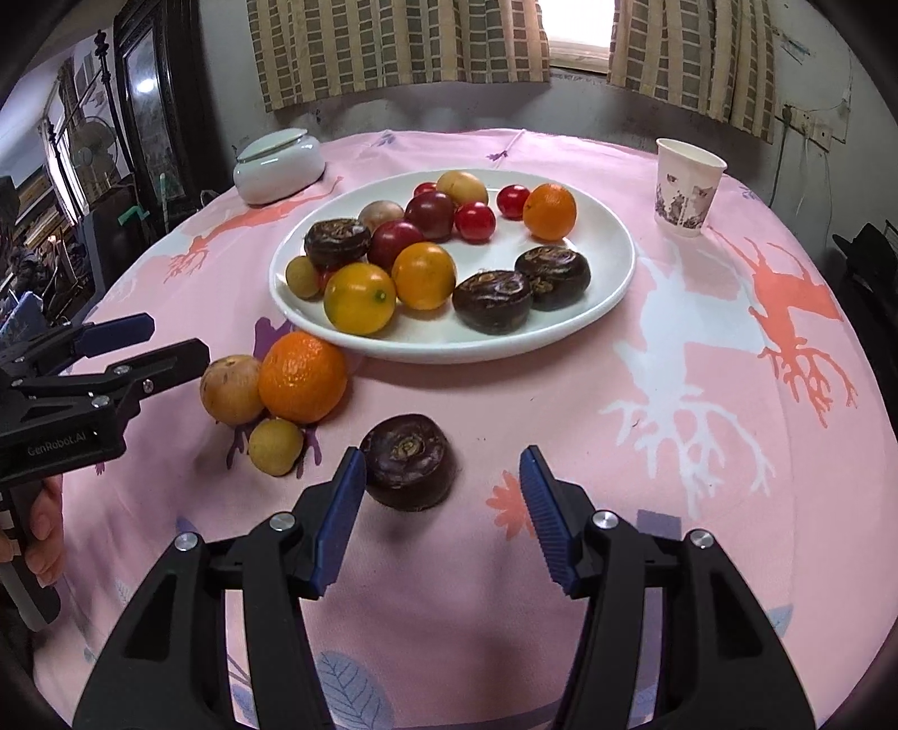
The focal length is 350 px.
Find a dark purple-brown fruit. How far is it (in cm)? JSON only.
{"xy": [407, 452], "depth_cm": 13.3}
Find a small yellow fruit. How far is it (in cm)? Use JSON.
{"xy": [275, 442], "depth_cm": 14.2}
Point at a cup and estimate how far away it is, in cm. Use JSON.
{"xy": [690, 173], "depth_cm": 20.6}
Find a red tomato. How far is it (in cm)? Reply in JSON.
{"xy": [475, 221], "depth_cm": 23.7}
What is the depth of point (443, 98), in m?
0.79
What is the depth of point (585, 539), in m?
0.07
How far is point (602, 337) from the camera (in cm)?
18.8
